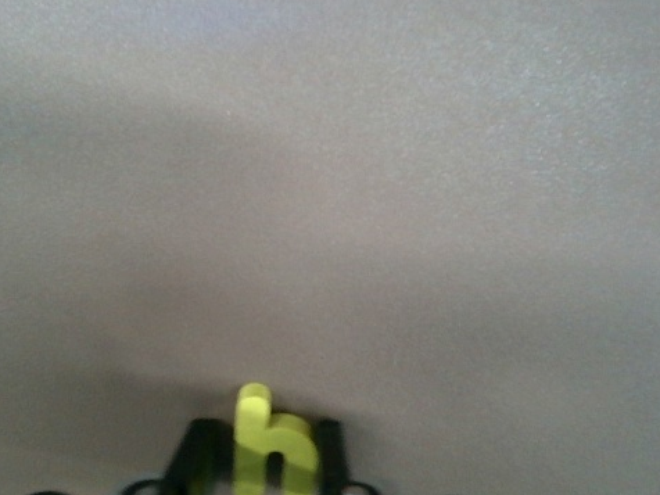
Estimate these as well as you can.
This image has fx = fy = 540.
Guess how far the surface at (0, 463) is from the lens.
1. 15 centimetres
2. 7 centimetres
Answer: 1. 15 centimetres
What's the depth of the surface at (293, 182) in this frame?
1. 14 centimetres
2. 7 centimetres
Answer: 1. 14 centimetres
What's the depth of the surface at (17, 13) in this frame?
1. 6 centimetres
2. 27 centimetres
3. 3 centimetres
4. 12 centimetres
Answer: 4. 12 centimetres
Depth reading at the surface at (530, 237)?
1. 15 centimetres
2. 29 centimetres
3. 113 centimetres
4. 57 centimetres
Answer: 1. 15 centimetres
